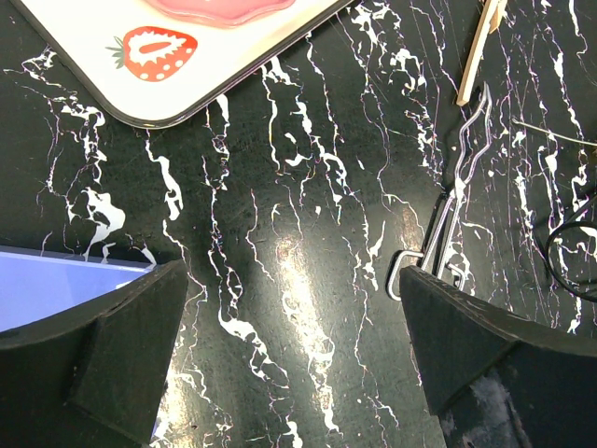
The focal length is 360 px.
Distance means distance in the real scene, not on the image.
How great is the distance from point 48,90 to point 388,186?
29.2 cm

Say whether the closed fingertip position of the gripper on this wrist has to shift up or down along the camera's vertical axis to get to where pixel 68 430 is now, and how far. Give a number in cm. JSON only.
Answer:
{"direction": "down", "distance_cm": 2.2}

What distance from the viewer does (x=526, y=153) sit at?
1.249 feet

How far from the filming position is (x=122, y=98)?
279 millimetres

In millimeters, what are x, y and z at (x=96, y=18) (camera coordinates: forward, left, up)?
(279, 158, 162)

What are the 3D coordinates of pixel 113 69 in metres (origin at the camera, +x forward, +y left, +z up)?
(0.282, 0.146, 0.124)

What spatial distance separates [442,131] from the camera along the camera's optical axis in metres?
0.36

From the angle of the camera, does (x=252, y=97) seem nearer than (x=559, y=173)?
Yes

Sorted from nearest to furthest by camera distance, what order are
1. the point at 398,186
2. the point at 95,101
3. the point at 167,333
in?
1. the point at 167,333
2. the point at 95,101
3. the point at 398,186

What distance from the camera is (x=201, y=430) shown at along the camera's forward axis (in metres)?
0.29

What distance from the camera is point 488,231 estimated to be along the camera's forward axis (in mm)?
365

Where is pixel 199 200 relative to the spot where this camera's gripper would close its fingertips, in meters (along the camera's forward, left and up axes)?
(0.151, 0.081, 0.042)

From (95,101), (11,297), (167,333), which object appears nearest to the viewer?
(167,333)

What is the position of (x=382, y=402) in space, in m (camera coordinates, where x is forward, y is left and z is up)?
(0.331, -0.076, -0.161)

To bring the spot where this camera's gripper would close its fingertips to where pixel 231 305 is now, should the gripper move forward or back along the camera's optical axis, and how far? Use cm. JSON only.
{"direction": "forward", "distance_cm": 15.3}

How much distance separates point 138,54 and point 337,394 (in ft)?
1.08

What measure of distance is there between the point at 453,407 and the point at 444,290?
3.3 centimetres

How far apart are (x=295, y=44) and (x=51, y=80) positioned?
200 mm

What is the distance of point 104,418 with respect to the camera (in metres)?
0.08

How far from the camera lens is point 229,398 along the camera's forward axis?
0.981 ft

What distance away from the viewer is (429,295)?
118mm

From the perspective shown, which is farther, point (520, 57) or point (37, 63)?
point (520, 57)

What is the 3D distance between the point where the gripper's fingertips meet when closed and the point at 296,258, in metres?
0.17

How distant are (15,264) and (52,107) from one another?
121 millimetres

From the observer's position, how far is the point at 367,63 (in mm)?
342

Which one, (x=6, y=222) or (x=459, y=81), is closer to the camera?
(x=6, y=222)

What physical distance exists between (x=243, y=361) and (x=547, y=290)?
1.051 ft
